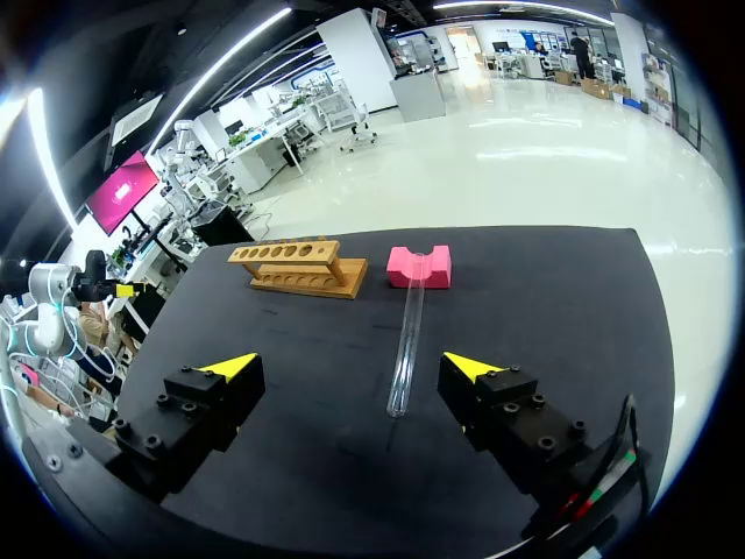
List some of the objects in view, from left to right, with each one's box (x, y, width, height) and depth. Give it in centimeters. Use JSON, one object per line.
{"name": "white desk", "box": [221, 115, 83, 60], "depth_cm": 297.9}
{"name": "wooden test tube rack", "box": [228, 240, 140, 59], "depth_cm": 41.2}
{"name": "white office chair", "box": [314, 90, 42, 43], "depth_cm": 275.1}
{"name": "white office chair", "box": [340, 105, 37, 48], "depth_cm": 318.4}
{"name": "pink test tube holder", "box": [386, 246, 66, 43], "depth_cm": 29.0}
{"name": "clear glass test tube", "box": [386, 253, 39, 165], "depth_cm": 26.1}

